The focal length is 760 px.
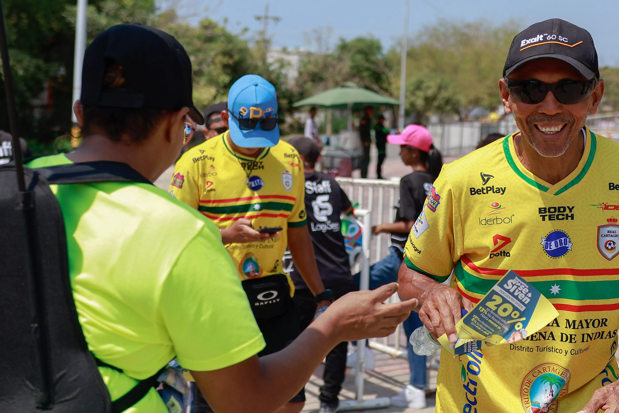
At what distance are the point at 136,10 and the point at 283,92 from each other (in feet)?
50.3

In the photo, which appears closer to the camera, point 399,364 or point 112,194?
point 112,194

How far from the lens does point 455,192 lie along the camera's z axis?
249 centimetres

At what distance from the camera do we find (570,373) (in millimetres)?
2360

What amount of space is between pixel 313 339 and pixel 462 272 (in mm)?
897

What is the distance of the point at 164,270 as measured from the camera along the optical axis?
149cm

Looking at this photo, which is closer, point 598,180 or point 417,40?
point 598,180

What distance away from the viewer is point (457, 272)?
101 inches

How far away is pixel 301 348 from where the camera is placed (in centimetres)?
178

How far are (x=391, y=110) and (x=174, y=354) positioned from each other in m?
56.2

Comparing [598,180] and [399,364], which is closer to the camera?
[598,180]

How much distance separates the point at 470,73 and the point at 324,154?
41.5 m

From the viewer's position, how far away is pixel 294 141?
6146 mm

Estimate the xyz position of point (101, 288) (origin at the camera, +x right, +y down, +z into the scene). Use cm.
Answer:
(-40, 16, 149)

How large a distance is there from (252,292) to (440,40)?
6331 centimetres

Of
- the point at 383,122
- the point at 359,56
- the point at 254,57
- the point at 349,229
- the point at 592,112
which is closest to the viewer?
the point at 592,112

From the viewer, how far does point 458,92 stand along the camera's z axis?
60.9 m

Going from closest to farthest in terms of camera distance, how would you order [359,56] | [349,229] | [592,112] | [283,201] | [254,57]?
[592,112] → [283,201] → [349,229] → [254,57] → [359,56]

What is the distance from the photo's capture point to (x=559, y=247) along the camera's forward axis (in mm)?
2391

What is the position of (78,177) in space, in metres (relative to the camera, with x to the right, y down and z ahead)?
(-0.47, -0.06, 1.56)

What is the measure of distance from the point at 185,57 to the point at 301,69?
46.4 metres

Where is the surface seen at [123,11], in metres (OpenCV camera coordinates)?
(-6.48, -6.82, 27.08)

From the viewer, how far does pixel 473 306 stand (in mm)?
2419
